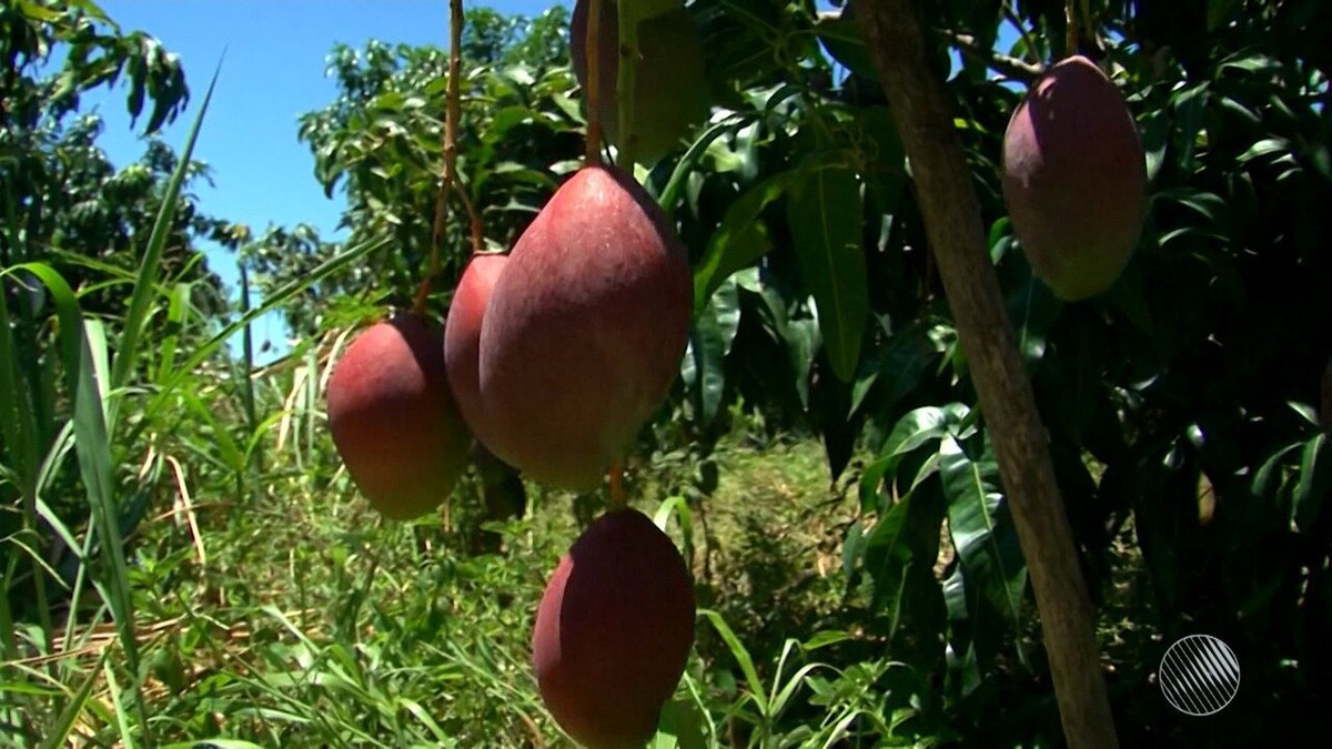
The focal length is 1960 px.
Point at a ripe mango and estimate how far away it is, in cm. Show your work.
Pixel: (584, 331)
Endpoints: (544, 483), (624, 173)
Size in pixels = √((624 - 544)² + (483 - 173)²) = 320 px
Physical size ≈ 12.3 cm
Distance = focal length · physical size / size in pixels = 1960 · 12.3 / 320 = 75.3 cm
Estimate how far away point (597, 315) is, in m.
0.743
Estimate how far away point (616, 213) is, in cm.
76.4
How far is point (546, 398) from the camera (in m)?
0.749
